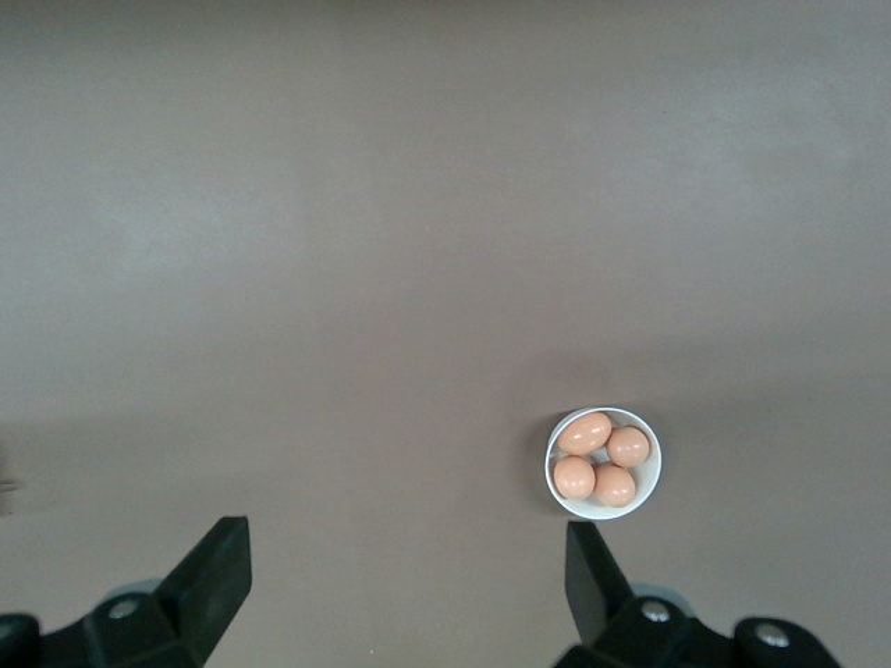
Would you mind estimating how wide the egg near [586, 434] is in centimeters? ~3.5 centimeters
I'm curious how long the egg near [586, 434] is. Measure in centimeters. ~5.8 centimeters
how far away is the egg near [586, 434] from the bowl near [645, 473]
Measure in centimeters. ~7.6 centimeters
